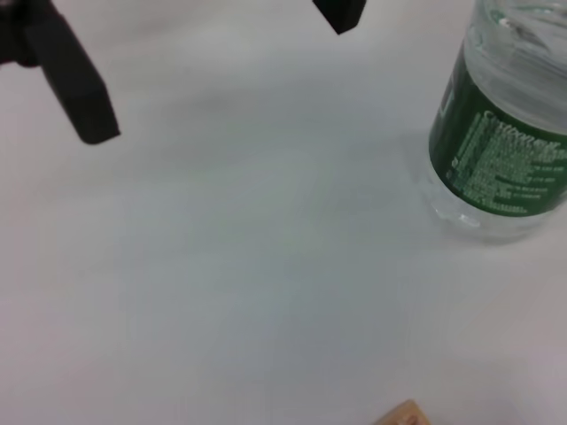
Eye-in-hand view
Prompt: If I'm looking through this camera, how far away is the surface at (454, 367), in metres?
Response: About 0.205 metres.

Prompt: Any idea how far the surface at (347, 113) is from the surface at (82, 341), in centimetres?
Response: About 15.4 centimetres.

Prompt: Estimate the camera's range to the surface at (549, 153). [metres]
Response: About 0.163 metres.

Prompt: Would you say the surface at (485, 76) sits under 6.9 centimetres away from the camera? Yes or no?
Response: No.

